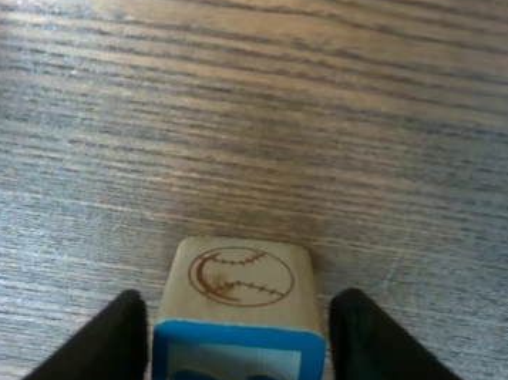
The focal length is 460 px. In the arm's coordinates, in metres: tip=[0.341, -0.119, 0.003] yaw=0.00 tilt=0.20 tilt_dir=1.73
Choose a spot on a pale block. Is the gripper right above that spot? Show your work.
Pale block: pixel (239, 347)
Where the gripper would land: (241, 314)
Offset right in the image ≈ 0.001 m
Offset up in the image ≈ 0.004 m
Image right, in the arm's axes = (cos(yaw), sin(yaw)) = (cos(0.00), sin(0.00)) = (1.000, 0.000)
Image up, in the arm's axes = (-sin(yaw), cos(yaw)) = (0.000, 1.000)
Move = offset right × image right + offset up × image up = 0.001 × (1.000, 0.000) + 0.004 × (0.000, 1.000) = (0.001, 0.004) m
New position = tip + move = (0.341, -0.119) + (0.001, 0.004) = (0.342, -0.115) m
Distance to move = √(0.001² + 0.004²) = 0.004 m
Lined up (within 0.02 m)? 0.004 < 0.02, so yes
